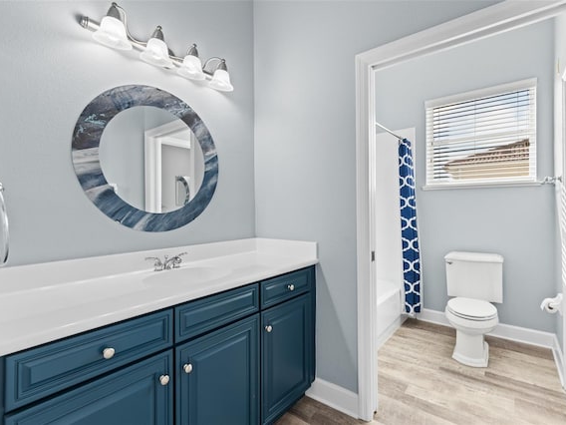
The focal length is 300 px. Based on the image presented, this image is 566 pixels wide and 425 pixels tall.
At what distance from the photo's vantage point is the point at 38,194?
1321mm

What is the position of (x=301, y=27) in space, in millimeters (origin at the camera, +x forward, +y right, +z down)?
(2000, 123, -1213)

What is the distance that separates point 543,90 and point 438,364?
7.75 ft

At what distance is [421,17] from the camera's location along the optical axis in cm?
153

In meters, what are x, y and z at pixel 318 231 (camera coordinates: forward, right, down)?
(1.95, 0.23, 0.12)

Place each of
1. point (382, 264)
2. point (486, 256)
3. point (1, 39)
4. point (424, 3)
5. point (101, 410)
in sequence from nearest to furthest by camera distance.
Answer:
point (101, 410) → point (1, 39) → point (424, 3) → point (486, 256) → point (382, 264)

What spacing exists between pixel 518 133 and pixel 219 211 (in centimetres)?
263

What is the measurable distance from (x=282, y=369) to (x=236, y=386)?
35 cm

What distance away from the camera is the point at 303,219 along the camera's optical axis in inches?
79.6

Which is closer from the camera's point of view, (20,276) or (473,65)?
(20,276)

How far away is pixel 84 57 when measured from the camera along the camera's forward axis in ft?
4.74

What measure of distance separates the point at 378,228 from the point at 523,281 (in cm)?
129

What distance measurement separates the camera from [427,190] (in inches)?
118

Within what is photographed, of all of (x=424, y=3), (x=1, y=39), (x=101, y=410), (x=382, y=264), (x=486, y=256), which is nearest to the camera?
(x=101, y=410)

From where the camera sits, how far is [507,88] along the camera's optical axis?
258cm

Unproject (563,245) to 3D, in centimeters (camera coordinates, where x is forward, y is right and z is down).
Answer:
(196, 185, 22)

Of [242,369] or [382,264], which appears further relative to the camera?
[382,264]

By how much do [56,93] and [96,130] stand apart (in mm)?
204

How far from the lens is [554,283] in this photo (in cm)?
241

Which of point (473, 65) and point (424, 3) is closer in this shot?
point (424, 3)

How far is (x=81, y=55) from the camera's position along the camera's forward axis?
143cm

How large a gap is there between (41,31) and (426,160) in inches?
119

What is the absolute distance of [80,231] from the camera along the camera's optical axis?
56.7 inches
